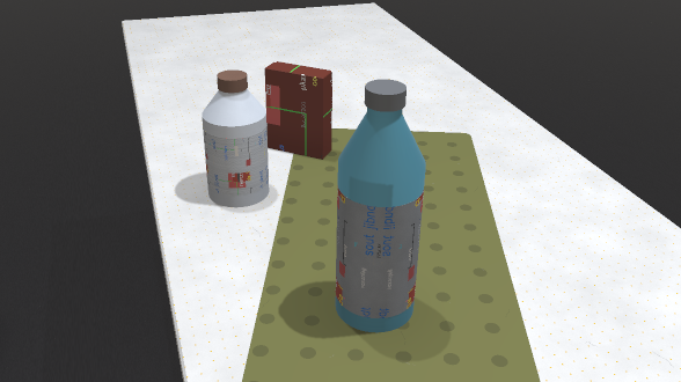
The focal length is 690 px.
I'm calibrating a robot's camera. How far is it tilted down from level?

31°

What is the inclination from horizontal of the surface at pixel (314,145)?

90°

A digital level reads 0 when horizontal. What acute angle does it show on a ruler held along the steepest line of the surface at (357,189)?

90°

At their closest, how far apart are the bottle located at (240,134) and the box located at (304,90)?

71 mm

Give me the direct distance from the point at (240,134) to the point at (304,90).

129 mm

